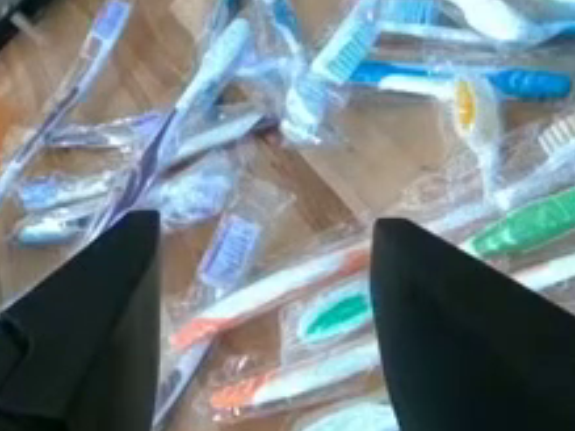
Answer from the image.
At what distance from the camera does the spot at (345, 185) appear in centimeters? Return JSON.
Answer: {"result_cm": 34.5}
From the camera, how far is the spot at (192, 353) in centimeters? Return JSON.
Answer: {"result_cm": 34.5}
How far into the scene is the spot at (515, 256), counting from the camera in centimeters? Return JSON.
Answer: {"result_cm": 26.7}
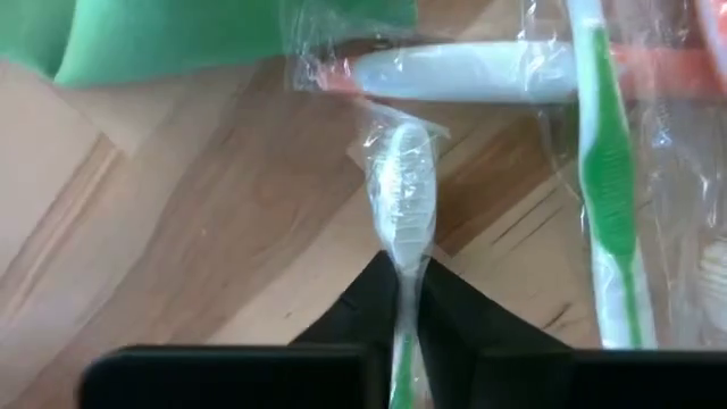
At what distance from the camera does the spot at (599, 82) appear in centimeters? Return JSON.
Answer: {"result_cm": 8.1}
From the camera, how far is the spot at (643, 28) in centimeters? Return JSON.
Answer: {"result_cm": 8.2}
How far into the scene is the spot at (485, 178), counting from the camera in centimeters? Return JSON.
Answer: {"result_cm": 9.9}
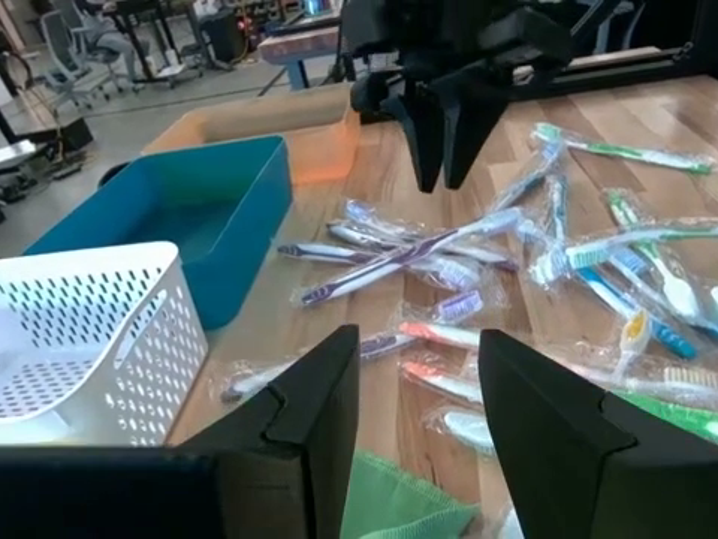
At what distance from the camera does the spot at (425, 141) appear in centimeters? Return JSON.
Answer: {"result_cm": 37.9}
From the camera, how far is the spot at (510, 460) in centimeters? Return JSON.
Answer: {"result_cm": 8.6}
How far into the scene is the spot at (394, 120), counting from the camera in centimeters? Return JSON.
Answer: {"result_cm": 72.5}
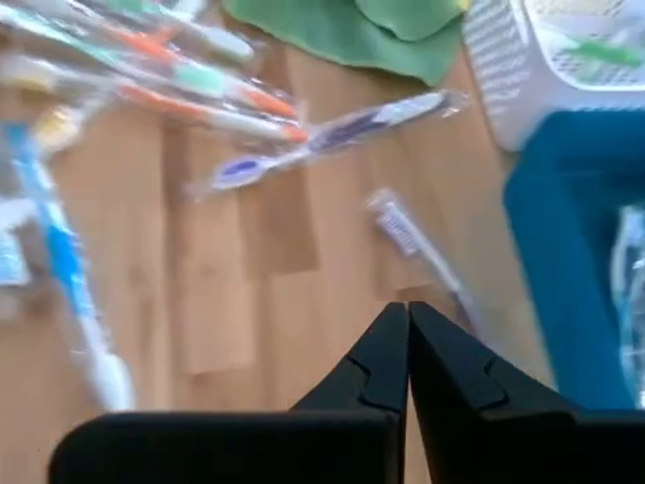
At what distance from the camera does the spot at (145, 172) appear in centimeters? Return JSON.
Answer: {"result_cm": 27.4}
From the camera, how far is the spot at (426, 172) in centimeters? Return JSON.
Answer: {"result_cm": 29.4}
How far into the scene is the spot at (147, 66), counting from the camera in centimeters? Return JSON.
Answer: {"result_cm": 28.9}
